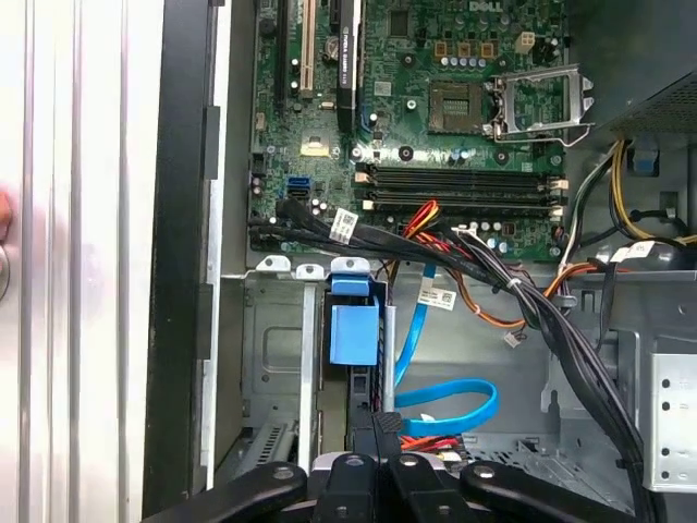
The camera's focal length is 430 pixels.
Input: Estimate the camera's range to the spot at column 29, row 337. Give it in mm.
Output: 351
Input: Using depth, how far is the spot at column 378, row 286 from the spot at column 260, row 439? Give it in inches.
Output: 6.7
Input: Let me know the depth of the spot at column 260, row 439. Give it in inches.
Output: 12.0
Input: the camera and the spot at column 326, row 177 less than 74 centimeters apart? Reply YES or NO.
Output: YES
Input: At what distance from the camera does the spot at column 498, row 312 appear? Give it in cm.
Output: 34.6
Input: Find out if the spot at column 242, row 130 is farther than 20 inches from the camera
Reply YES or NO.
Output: NO
